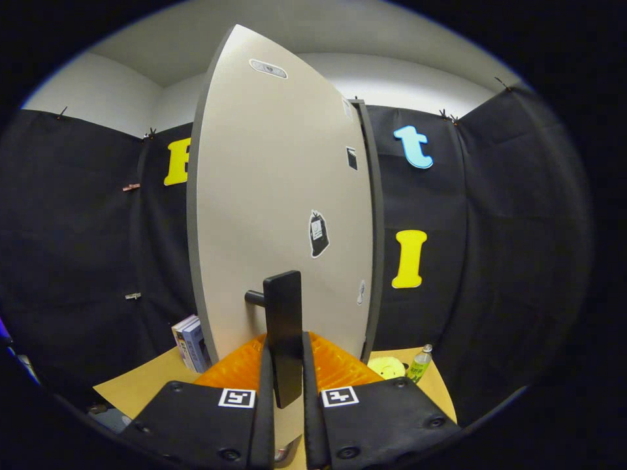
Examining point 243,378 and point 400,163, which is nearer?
point 243,378

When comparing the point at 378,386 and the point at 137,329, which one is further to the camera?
the point at 137,329

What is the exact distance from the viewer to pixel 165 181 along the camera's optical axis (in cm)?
84.7

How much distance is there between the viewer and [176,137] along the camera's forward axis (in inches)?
32.70

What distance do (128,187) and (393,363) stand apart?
1.511m

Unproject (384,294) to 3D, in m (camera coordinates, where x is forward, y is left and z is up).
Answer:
(0.954, -0.346, -0.318)

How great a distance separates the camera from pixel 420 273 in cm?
93.8

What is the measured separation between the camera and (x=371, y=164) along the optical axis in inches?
16.59

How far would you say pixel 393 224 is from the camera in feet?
3.044

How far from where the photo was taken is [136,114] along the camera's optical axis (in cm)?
73.3

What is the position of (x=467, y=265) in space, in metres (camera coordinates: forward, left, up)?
(0.880, -0.796, -0.163)

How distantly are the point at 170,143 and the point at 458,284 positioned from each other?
5.656ft

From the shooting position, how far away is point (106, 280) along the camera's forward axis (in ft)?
2.146

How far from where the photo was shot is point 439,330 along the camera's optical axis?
0.947 meters

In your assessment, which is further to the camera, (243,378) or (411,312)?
(411,312)

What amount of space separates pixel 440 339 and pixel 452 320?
162 mm

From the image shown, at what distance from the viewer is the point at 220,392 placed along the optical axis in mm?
55

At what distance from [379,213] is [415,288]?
725 millimetres

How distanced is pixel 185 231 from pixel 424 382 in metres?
1.223

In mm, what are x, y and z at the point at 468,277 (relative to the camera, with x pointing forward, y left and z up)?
(859, -799, -229)

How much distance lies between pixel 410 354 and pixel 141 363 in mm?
1433
